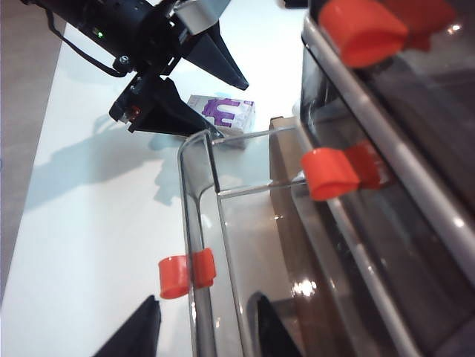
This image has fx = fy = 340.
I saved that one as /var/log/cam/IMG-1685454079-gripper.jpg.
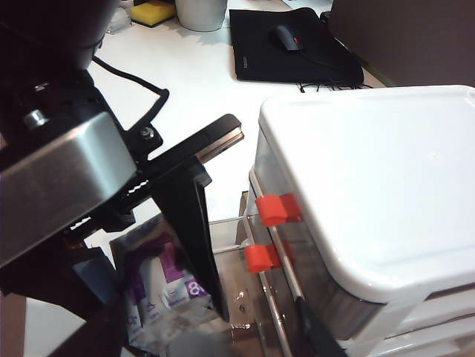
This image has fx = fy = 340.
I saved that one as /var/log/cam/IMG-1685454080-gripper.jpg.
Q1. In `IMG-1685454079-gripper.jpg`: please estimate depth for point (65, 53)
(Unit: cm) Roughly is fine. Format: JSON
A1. {"result_cm": 53}

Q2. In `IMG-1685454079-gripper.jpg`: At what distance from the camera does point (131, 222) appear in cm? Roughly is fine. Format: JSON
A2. {"result_cm": 31}

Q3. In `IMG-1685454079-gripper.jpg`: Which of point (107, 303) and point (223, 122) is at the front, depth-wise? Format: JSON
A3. {"result": "point (107, 303)"}

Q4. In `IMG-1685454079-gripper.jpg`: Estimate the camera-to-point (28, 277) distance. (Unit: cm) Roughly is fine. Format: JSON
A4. {"result_cm": 28}

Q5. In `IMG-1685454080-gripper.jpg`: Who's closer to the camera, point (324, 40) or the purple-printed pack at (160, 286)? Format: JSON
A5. {"result": "purple-printed pack at (160, 286)"}

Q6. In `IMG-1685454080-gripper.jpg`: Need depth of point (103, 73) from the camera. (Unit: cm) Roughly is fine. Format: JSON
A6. {"result_cm": 69}

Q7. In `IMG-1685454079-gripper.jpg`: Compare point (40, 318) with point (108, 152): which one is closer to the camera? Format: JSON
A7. {"result": "point (40, 318)"}

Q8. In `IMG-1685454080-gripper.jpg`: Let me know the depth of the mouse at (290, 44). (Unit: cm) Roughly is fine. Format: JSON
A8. {"result_cm": 79}

